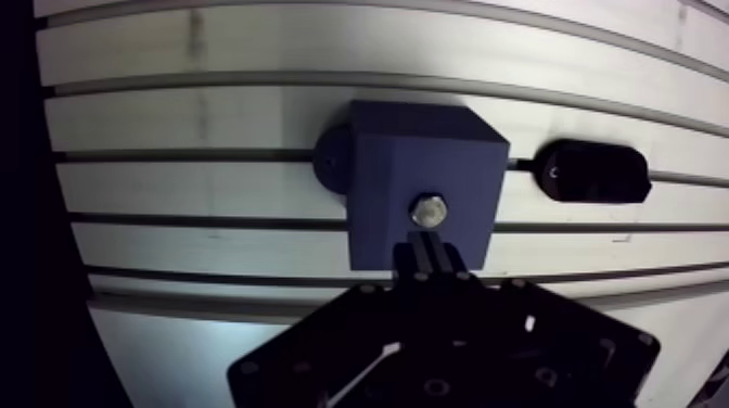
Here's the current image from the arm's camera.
The bolt at (429, 209) appears at a camera distance of twenty centimetres.
The block at (425, 179) appears at a camera distance of twenty centimetres.
Pixel (426, 250) appears at a camera distance of sixteen centimetres.
Pixel (333, 250) appears at a camera distance of thirty centimetres.
Pixel (360, 385) appears at a camera distance of nine centimetres.
Pixel (528, 131) appears at a camera distance of twenty-six centimetres.
In camera coordinates, pixel (647, 168) has a depth of twenty-six centimetres.
